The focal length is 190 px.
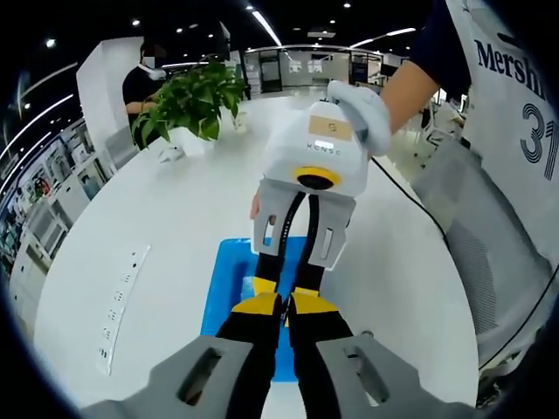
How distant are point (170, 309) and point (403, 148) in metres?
3.111

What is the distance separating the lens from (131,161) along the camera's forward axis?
2.405ft

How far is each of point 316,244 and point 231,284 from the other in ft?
0.478

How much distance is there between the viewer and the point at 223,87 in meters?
0.452

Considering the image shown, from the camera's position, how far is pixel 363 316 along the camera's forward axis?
0.620ft

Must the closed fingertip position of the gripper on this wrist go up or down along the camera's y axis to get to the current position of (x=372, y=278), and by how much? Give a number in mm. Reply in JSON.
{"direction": "down", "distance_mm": 38}

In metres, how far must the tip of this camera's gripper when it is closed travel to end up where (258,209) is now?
0.081

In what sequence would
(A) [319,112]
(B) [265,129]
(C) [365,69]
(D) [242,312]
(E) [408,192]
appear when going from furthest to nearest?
(C) [365,69], (B) [265,129], (E) [408,192], (A) [319,112], (D) [242,312]

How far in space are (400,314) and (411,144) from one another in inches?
127.36

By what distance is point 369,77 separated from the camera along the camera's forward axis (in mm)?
4042

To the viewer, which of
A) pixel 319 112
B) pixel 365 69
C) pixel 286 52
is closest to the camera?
pixel 319 112

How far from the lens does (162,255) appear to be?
0.281 m

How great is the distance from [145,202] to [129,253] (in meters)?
0.181

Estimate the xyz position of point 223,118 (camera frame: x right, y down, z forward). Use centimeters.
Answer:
(-38.0, -59.0, 103.4)

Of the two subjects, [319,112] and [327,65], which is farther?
[327,65]

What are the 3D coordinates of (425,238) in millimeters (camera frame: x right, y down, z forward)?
(264, 52, 260)

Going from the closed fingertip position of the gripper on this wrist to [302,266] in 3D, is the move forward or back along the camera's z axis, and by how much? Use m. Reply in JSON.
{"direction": "forward", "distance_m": 0.036}

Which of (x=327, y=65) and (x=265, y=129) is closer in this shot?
(x=265, y=129)

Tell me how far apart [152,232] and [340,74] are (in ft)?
22.030

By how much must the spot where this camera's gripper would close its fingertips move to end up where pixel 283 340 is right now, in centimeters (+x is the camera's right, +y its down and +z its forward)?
(-0.2, 9.4, 6.2)

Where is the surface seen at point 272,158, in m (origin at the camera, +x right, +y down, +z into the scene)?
(-0.006, -0.031, 0.107)

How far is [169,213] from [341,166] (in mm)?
400

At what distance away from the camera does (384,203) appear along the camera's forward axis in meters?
0.338

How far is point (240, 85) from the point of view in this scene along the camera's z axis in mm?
488

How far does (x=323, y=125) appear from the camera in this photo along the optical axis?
3.83 inches

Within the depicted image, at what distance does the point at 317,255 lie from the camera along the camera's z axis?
152 mm

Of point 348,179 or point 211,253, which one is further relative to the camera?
point 211,253
